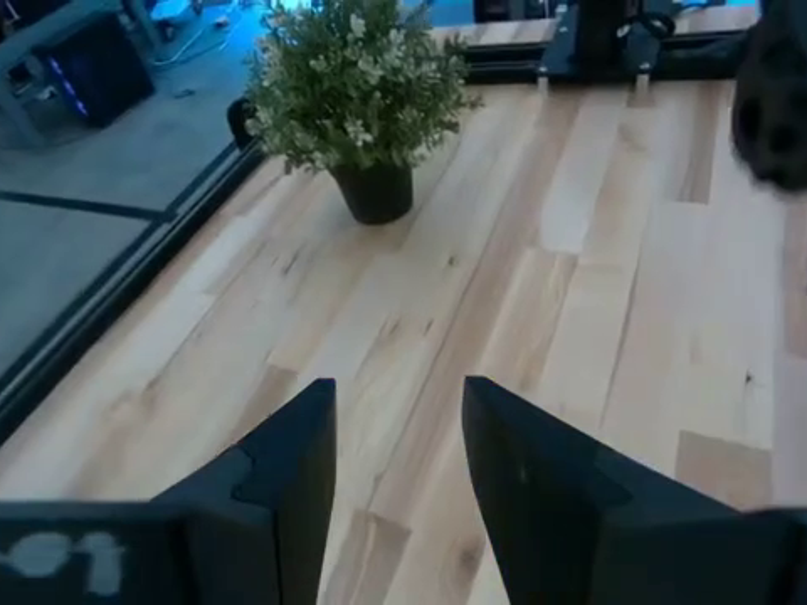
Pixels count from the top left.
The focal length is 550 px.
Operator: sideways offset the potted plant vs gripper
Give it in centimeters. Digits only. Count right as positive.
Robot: -0.9
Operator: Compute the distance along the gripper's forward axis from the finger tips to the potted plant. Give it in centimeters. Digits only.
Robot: 34.2
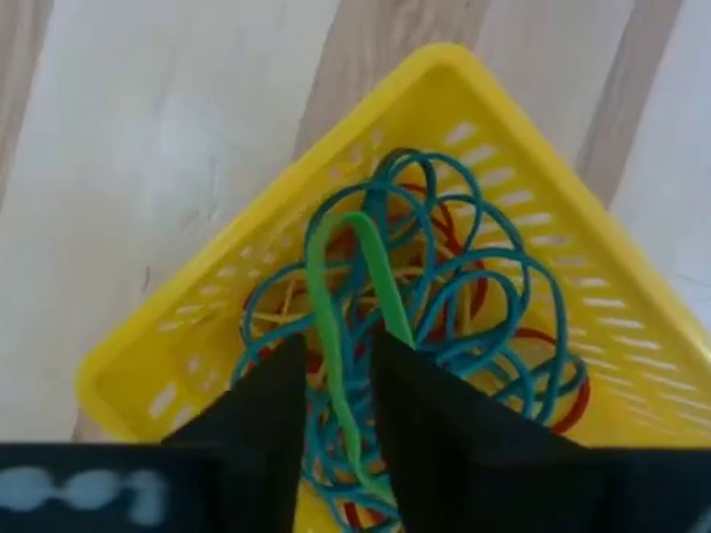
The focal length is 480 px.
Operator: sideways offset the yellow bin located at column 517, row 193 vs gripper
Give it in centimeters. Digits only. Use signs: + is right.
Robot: 4.2
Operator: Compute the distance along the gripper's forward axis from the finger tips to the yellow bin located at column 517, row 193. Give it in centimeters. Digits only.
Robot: 1.7
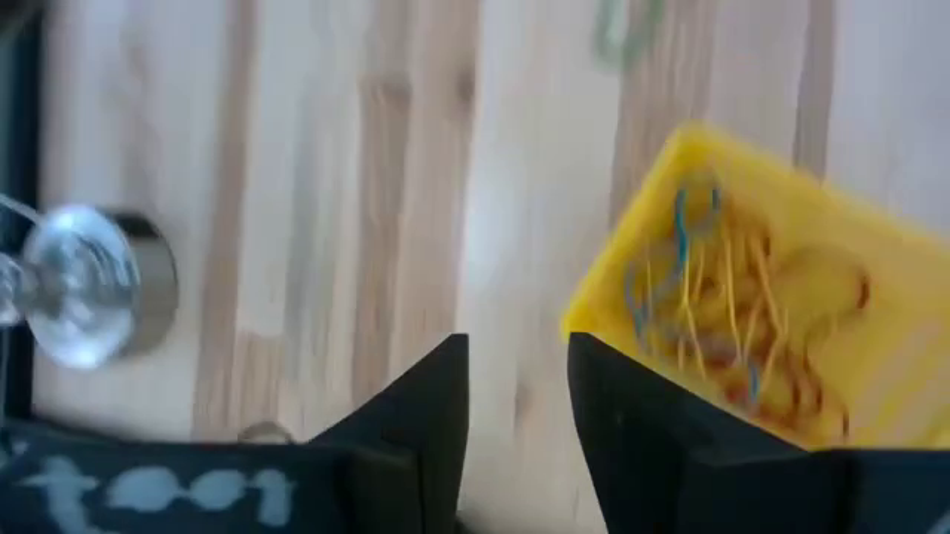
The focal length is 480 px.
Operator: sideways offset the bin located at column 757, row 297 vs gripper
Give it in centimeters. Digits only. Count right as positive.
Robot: 13.4
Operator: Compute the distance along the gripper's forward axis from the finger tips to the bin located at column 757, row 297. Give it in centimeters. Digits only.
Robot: 13.2
